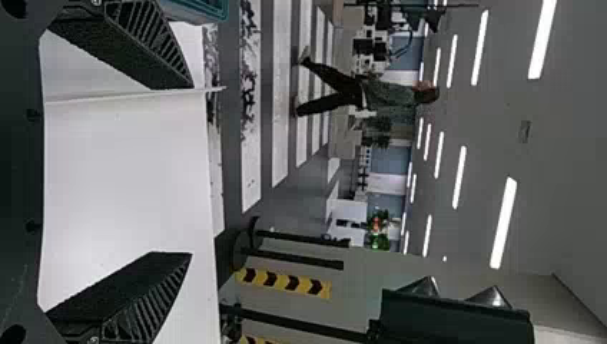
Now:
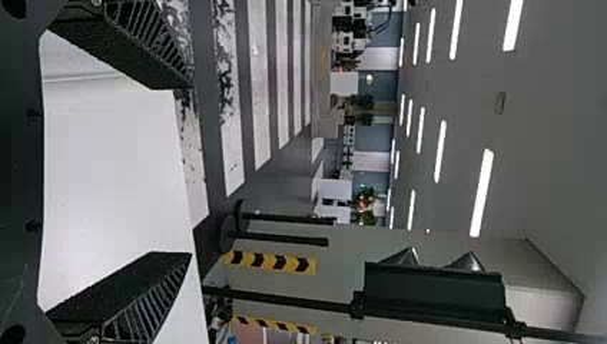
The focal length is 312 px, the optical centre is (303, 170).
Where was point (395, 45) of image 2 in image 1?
[415, 69]
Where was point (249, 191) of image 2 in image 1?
[265, 208]
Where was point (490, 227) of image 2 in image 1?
[512, 259]
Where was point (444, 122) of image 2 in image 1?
[464, 148]
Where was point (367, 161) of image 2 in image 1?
[383, 183]
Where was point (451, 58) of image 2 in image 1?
[473, 83]
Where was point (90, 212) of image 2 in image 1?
[120, 229]
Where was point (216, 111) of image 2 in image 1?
[238, 127]
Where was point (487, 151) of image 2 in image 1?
[510, 180]
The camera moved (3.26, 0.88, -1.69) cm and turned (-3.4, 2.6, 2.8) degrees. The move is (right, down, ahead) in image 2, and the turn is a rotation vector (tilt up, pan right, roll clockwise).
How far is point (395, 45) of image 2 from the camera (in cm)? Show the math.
Same point in image 1: (415, 69)
Lens distortion: small
Corrected for the turn = (415, 69) rotated by (3.4, -2.6, -2.8) degrees = (396, 45)
Shift in x = 396 − 395 = 1 px, too small to triangulate
Depth by eye ≈ 1314.8 cm
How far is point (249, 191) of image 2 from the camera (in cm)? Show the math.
Same point in image 1: (265, 208)
Lens distortion: small
Corrected for the turn = (265, 208) rotated by (3.4, -2.6, -2.8) degrees = (252, 192)
Shift in x = 252 − 249 = 3 px, too small to triangulate
Depth by eye ≈ 321.2 cm
